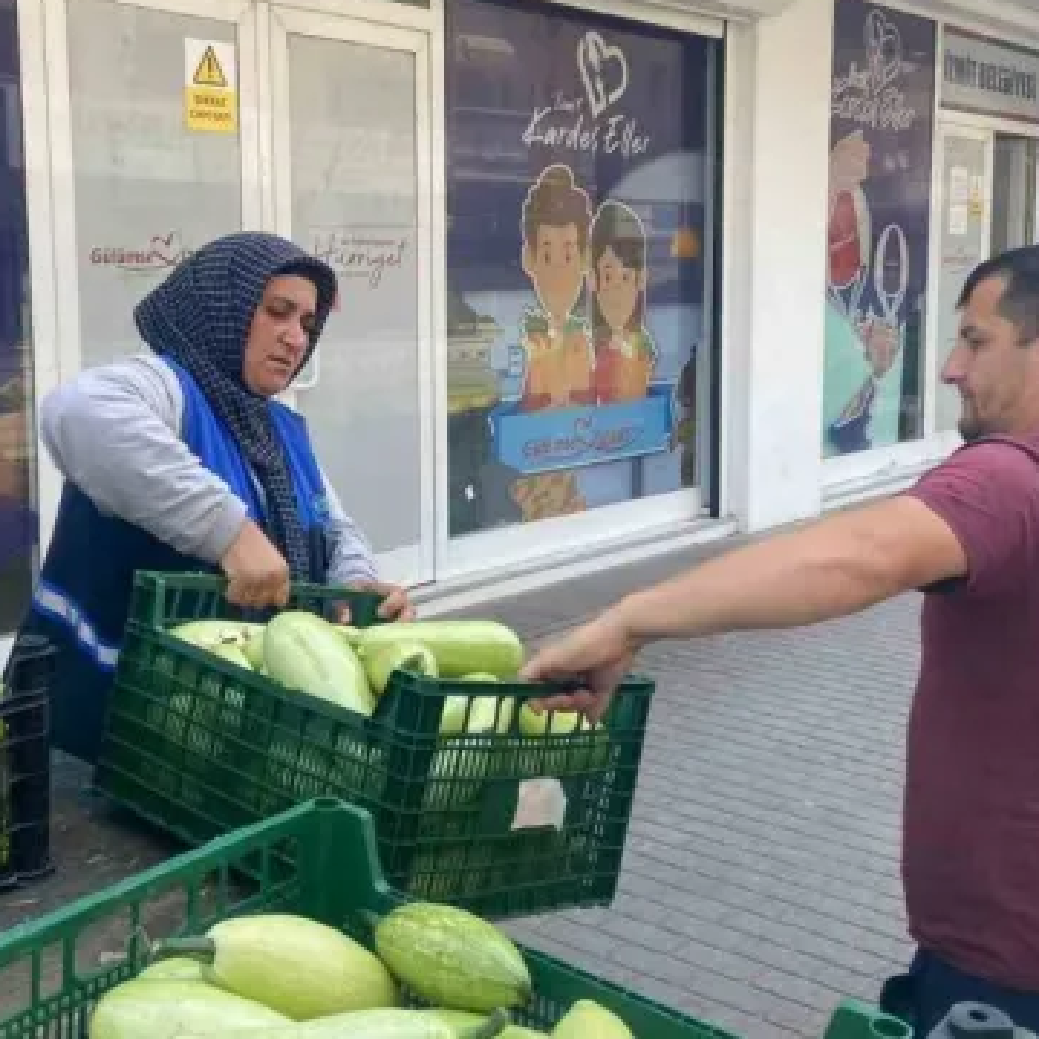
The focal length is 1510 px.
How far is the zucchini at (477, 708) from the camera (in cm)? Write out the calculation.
Endpoints: (443, 704), (515, 704)
Real size ≈ 9.7 cm
Size in the image = 515 − 443 = 72 px
Distance = focal length × real size / size in the image = 1510 × 9.7 / 72 = 203.4 cm
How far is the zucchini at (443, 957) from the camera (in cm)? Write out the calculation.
Endpoints: (373, 946), (530, 972)
Real size ≈ 17.4 cm
Size in the image = √((530 − 373)² + (972 − 946)²) = 159 px
Distance = focal length × real size / size in the image = 1510 × 17.4 / 159 = 165.2 cm
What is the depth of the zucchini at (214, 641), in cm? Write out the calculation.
Endpoints: (169, 632), (260, 647)
Real size ≈ 14.7 cm
Size in the image = √((260 − 169)² + (647 − 632)²) = 92 px
Distance = focal length × real size / size in the image = 1510 × 14.7 / 92 = 241.3 cm
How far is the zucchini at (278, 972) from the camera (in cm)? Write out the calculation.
Endpoints: (157, 950), (398, 1001)
Real size ≈ 26.0 cm
Size in the image = √((398 − 157)² + (1001 − 950)²) = 246 px
Distance = focal length × real size / size in the image = 1510 × 26.0 / 246 = 159.6 cm
